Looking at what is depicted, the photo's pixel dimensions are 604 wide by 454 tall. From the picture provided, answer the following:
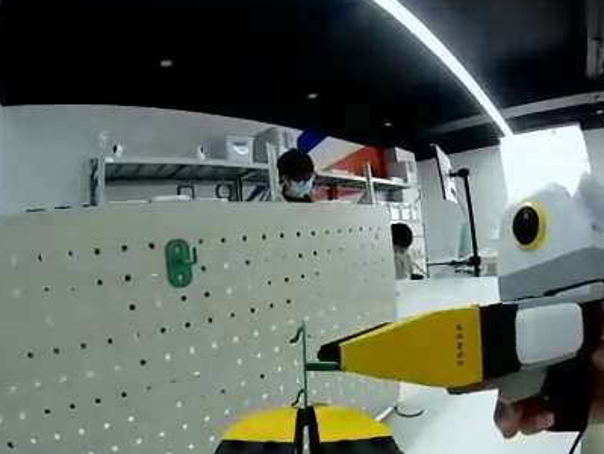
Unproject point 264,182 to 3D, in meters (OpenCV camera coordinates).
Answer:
(-0.393, -0.469, 3.317)

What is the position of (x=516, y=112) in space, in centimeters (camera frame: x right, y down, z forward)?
(338.5, -190.0, 402.3)

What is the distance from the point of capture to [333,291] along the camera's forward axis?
42.4 centimetres

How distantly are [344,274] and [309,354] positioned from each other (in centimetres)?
12.3

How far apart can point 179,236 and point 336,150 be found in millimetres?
4317

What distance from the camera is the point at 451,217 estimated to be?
496.9 centimetres

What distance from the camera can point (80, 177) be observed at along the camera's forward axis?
7.191 feet

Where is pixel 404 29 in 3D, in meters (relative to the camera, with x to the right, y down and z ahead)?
(0.787, -1.550, 2.054)

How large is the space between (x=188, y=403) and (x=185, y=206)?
0.193 metres

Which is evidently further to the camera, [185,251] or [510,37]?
[510,37]

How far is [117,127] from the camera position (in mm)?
2451

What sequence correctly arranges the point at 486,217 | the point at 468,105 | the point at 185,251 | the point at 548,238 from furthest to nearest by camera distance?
the point at 486,217, the point at 468,105, the point at 185,251, the point at 548,238

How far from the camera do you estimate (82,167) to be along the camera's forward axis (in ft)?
7.249

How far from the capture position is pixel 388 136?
483.3cm

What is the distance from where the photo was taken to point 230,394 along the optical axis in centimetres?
29.8

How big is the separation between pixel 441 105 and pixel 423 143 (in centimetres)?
111.6

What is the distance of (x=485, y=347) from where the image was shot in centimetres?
9.3

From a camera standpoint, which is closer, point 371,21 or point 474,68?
point 371,21

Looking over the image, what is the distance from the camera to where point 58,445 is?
0.547 ft

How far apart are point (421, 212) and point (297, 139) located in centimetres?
236.2

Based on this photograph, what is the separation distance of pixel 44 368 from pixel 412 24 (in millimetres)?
2633

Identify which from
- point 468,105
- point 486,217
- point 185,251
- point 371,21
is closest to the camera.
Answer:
point 185,251
